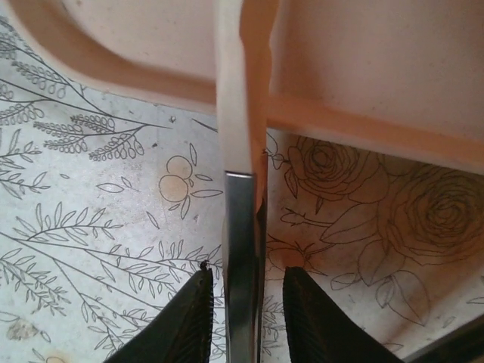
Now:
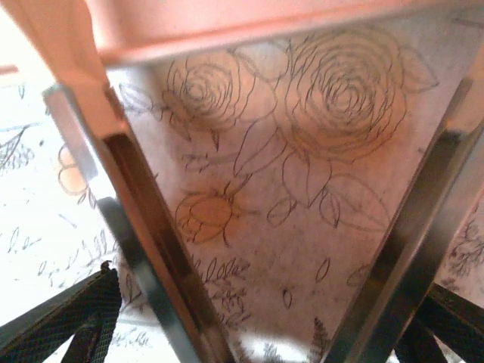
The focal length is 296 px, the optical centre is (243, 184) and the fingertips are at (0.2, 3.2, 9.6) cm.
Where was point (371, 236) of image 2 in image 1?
[406, 324]
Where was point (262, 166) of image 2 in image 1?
[347, 241]
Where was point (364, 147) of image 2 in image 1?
[439, 258]
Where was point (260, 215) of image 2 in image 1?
[326, 277]
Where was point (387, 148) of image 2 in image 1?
[457, 266]
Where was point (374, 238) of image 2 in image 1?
[408, 327]
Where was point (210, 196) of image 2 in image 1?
[292, 247]
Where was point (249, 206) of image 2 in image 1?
[320, 267]
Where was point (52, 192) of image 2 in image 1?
[148, 191]
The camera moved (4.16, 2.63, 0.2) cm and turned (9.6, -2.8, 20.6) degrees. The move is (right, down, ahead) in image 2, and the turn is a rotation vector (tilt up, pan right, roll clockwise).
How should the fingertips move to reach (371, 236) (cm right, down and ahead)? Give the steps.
Same point in image 1: (406, 324)
Lens distortion: small
Without the rotation = (406, 324) rotated by (-9.6, 2.8, -20.6) degrees = (493, 315)
Disparity in x = 493 - 371 = 122 px
Pixels from centre = 493 - 243 = 250 px
Depth = (focal length * move right - pixels from centre * move ahead) / disparity = (296 * 4.16 - 250 * 0.2) / 122 = (1231.36 - 50) / 122 = 1181.36 / 122 = 9.7 cm
Right of the camera = (x - centre x) * depth / focal length = (371 - 243) * 9.7 / 296 = 4.2 cm
Down from the camera = (y - centre y) * depth / focal length = (236 - 184) * 9.7 / 296 = 1.7 cm
From the fingertips = (right, down, depth) - fingertips = (4.2, 1.7, 9.7) - (0.2, 3.2, 9.6) = (4.0, -1.5, 0.1) cm
Between the fingers? maybe
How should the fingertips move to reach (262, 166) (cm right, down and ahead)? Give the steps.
Same point in image 1: (347, 241)
Lens distortion: small
Without the rotation = (347, 241) rotated by (-9.6, 2.8, -20.6) degrees = (391, 249)
Disparity in x = 391 - 262 = 129 px
Pixels from centre = 391 - 243 = 148 px
Depth = (focal length * move right - pixels from centre * move ahead) / disparity = (296 * 4.16 - 148 * 0.2) / 129 = (1231.36 - 29.6) / 129 = 1201.76 / 129 = 9.3 cm
Right of the camera = (x - centre x) * depth / focal length = (262 - 243) * 9.3 / 296 = 0.6 cm
Down from the camera = (y - centre y) * depth / focal length = (166 - 184) * 9.3 / 296 = -0.6 cm
From the fingertips = (right, down, depth) - fingertips = (0.6, -0.6, 9.3) - (0.2, 3.2, 9.6) = (0.4, -3.8, -0.3) cm
Between the fingers? no
